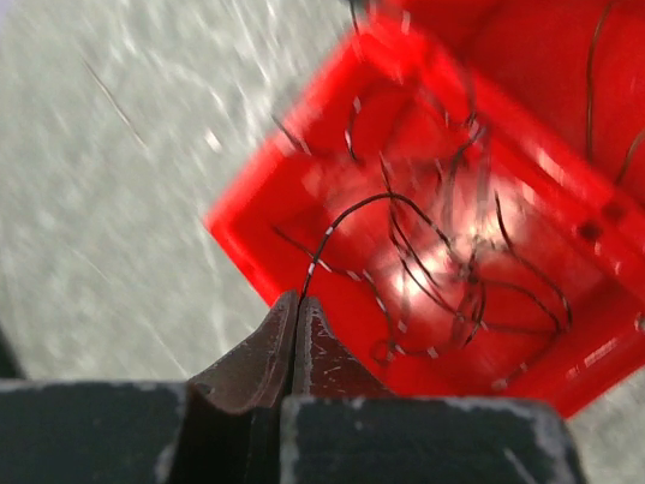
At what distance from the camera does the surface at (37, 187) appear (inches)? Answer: 16.2 in.
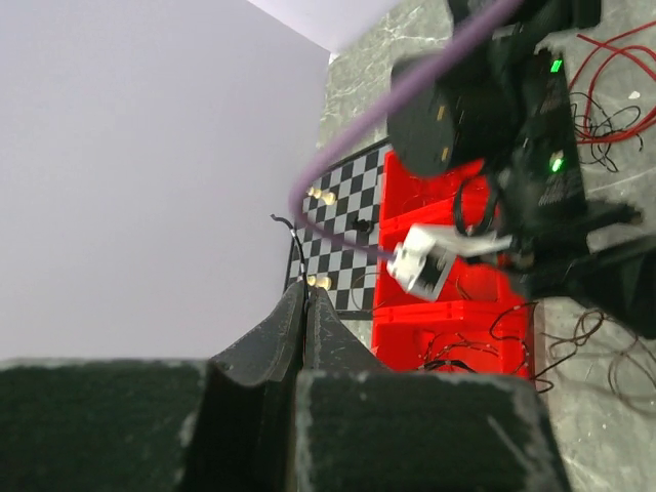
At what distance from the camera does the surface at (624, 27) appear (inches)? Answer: 16.9 in.
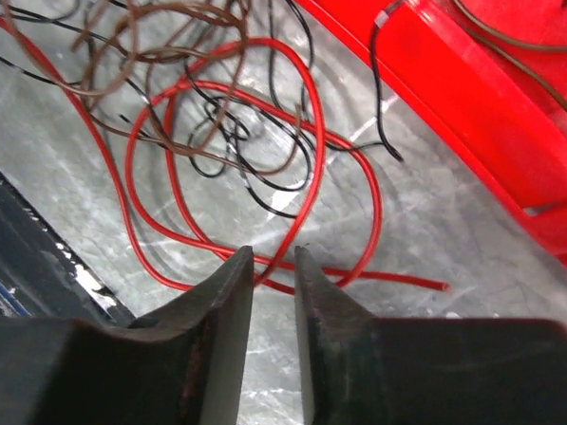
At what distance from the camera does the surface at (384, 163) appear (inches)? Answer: 5.7 in.
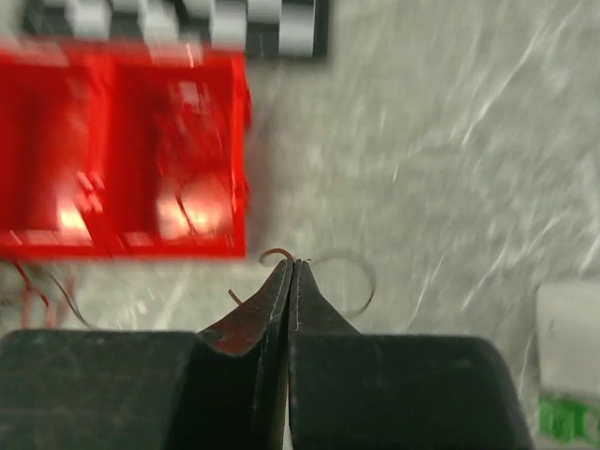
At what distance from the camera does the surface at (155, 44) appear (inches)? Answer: 15.7 in.
